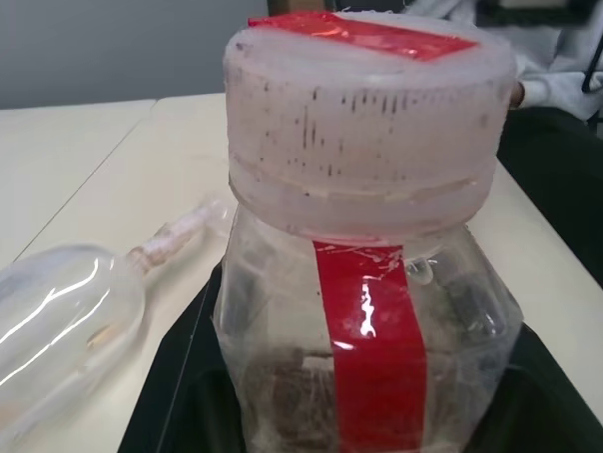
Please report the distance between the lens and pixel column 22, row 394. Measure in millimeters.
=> It's about 180 mm away.
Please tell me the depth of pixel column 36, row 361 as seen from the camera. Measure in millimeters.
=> I'd estimate 185 mm.
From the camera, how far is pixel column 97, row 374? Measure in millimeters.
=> 198 mm or so.
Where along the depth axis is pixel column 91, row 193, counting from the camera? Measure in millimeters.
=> Close to 357 mm.
